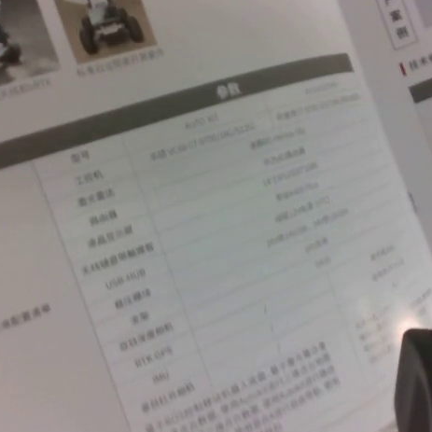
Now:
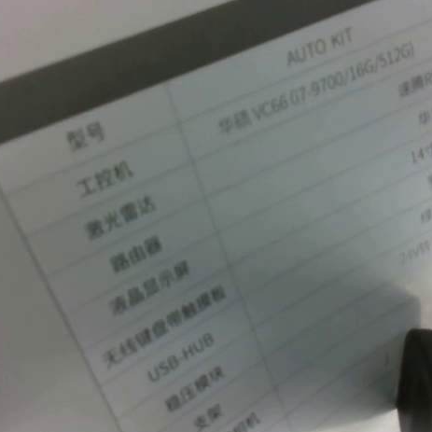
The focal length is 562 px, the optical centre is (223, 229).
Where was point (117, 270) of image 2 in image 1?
[92, 222]
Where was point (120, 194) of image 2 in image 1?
[96, 188]
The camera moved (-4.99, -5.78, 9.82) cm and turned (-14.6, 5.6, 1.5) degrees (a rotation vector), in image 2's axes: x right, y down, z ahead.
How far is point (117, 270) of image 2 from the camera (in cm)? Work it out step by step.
Same point in image 1: (92, 222)
Lens distortion: small
With the camera's turn undone = (92, 222) rotated by (14.6, -5.6, -1.5) degrees = (24, 77)
Shift in y = 77 − 270 = -193 px
Pixels from centre = 77 − 229 = -152 px
Depth = (focal length × move down − pixels from centre × move ahead) ÷ shift = (562 × (-5.78) − (-152) × 9.82) ÷ (-193) = (-3248.36 − (-1492.64)) ÷ (-193) = -1755.72 ÷ (-193) = 9.1 cm
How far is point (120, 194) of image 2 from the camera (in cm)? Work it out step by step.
Same point in image 1: (96, 188)
Lens distortion: small
With the camera's turn undone = (96, 188) rotated by (14.6, -5.6, -1.5) degrees = (25, 39)
Shift in y = 39 − 194 = -155 px
Pixels from centre = 39 − 229 = -190 px
Depth = (focal length × move down − pixels from centre × move ahead) ÷ shift = (562 × (-5.78) − (-190) × 9.82) ÷ (-155) = (-3248.36 − (-1865.8)) ÷ (-155) = -1382.56 ÷ (-155) = 8.9 cm
